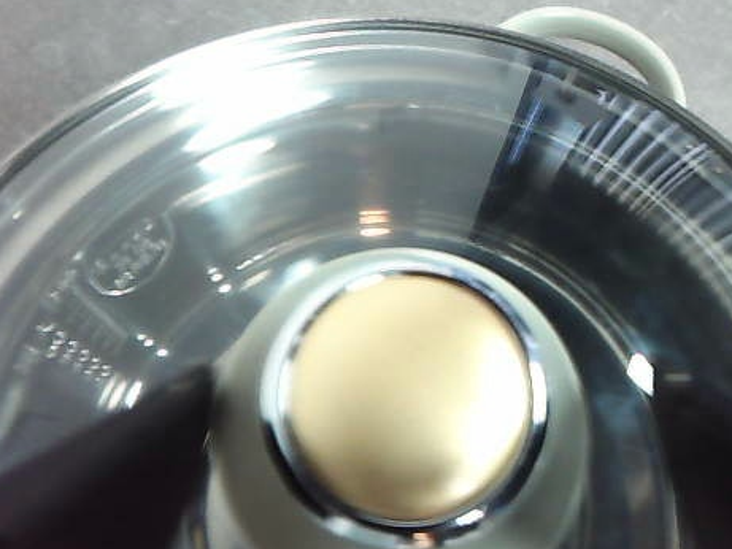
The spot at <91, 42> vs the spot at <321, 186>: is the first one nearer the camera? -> No
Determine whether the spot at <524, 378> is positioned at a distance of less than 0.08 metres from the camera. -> No
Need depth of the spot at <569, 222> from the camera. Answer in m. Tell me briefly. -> It's roughly 0.211 metres from the lens.
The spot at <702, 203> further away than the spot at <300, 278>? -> Yes
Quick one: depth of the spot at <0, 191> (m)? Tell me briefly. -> Close to 0.185 metres.
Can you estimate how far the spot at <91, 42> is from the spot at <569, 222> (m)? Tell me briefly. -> It comes to 0.276 metres.
